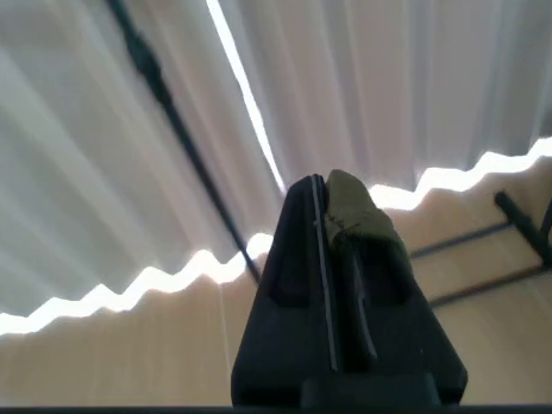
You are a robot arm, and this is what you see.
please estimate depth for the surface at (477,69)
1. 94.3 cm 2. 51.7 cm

1.

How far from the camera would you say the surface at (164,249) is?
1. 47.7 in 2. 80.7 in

1.

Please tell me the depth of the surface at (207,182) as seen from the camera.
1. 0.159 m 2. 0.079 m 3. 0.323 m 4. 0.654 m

4.

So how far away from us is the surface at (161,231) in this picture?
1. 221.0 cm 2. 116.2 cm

2.

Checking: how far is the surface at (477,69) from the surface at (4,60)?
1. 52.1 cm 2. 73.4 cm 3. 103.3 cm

3.

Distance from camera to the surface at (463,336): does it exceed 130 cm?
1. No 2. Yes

1.

